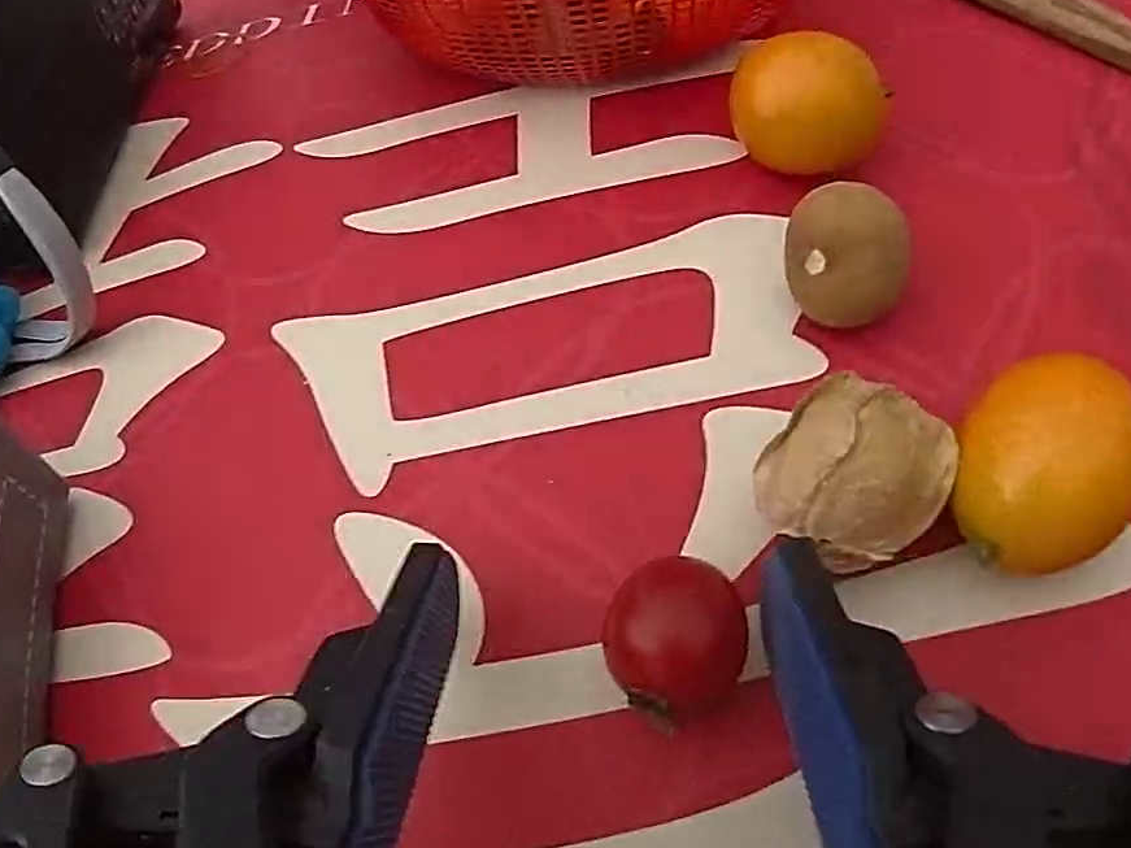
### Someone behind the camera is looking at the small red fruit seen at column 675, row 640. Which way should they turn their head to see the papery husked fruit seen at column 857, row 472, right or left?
right

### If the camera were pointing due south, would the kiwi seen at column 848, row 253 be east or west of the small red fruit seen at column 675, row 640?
west

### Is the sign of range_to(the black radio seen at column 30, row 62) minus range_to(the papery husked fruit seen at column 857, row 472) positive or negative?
positive

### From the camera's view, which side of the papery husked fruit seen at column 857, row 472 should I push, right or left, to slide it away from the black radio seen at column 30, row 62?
left

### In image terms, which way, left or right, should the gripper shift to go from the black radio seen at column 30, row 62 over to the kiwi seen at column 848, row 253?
right

